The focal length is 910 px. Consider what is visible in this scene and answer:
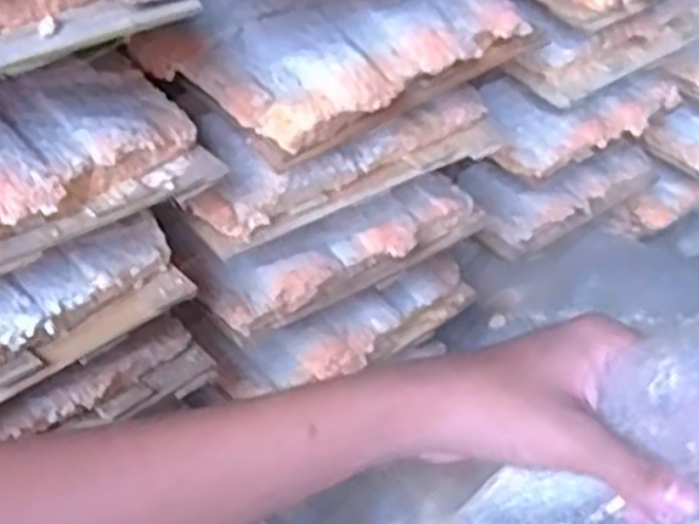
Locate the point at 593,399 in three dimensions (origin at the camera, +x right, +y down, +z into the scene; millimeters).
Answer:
(93, 52, 347)

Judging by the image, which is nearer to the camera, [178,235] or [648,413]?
[648,413]

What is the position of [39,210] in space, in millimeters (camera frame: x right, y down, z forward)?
(-137, -22, 399)

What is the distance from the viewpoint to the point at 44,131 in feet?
1.390

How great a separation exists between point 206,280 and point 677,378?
0.327 meters

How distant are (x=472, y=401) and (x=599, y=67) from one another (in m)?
0.432

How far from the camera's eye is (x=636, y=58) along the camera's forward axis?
28.26 inches

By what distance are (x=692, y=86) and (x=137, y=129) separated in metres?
0.592

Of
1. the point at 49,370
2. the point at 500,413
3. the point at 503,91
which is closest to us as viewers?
the point at 500,413

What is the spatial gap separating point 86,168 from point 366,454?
18.9 centimetres

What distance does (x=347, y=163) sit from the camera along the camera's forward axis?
54.8cm

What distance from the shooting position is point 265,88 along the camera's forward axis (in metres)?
0.484

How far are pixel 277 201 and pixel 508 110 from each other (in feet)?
0.971

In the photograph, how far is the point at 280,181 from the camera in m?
0.521

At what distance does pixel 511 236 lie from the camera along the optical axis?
76.9 cm

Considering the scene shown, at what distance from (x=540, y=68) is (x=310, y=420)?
429mm

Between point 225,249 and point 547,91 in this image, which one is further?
point 547,91

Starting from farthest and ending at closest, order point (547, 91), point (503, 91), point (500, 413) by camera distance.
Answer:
point (503, 91)
point (547, 91)
point (500, 413)

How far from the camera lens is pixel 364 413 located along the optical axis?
334mm

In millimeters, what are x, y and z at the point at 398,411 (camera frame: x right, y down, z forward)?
(18, 56, 337)

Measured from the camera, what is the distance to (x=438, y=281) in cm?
72.4

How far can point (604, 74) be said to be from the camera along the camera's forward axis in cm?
69.5
